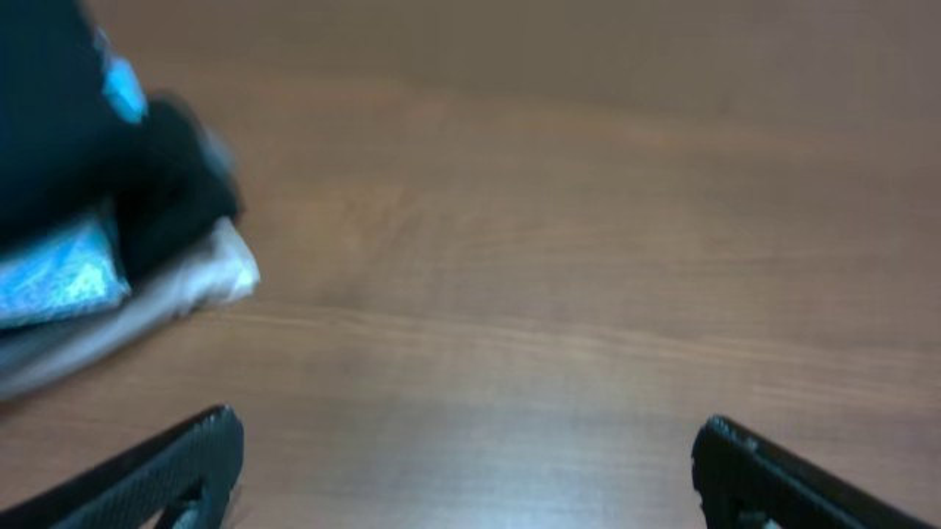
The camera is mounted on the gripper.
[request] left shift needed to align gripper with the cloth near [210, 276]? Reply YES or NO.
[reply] YES
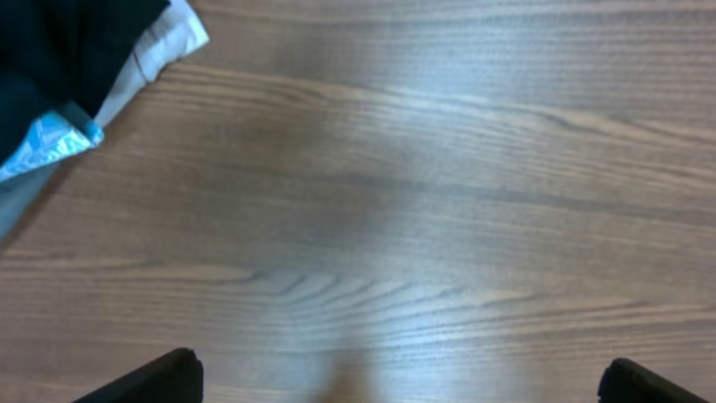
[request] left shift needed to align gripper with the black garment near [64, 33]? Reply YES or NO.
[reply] YES
